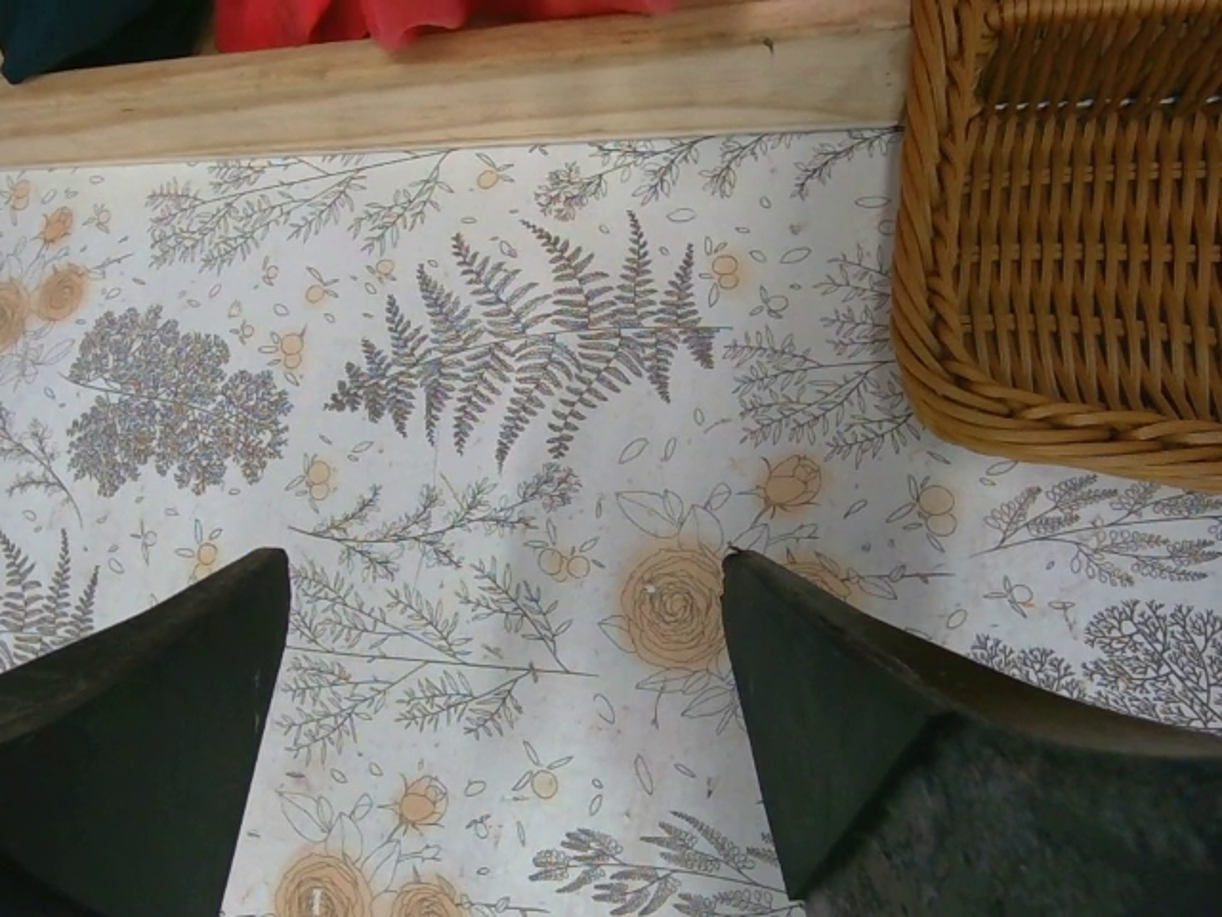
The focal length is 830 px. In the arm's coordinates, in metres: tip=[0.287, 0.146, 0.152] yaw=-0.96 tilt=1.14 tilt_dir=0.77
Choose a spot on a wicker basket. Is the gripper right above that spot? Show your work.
Wicker basket: pixel (1104, 295)
Where the gripper would land: (646, 613)
Error right in the picture ~ 0.147 m
Error up in the picture ~ 0.093 m
Picture right, in the arm's axes = (cos(yaw), sin(yaw)) = (cos(-0.96), sin(-0.96)) = (0.574, -0.819)
Picture up, in the arm's axes = (-sin(yaw), cos(yaw)) = (0.819, 0.574)
Move = error right * picture right + error up * picture up = 0.147 * (0.574, -0.819) + 0.093 * (0.819, 0.574) = (0.161, -0.067) m
Goal = tip + move = (0.287, 0.146) + (0.161, -0.067) = (0.448, 0.079) m
Length of the move = sqrt(0.161**2 + (-0.067)**2) = 0.174 m
Lined up (within 0.02 m)? 0.174 >= 0.02, so no
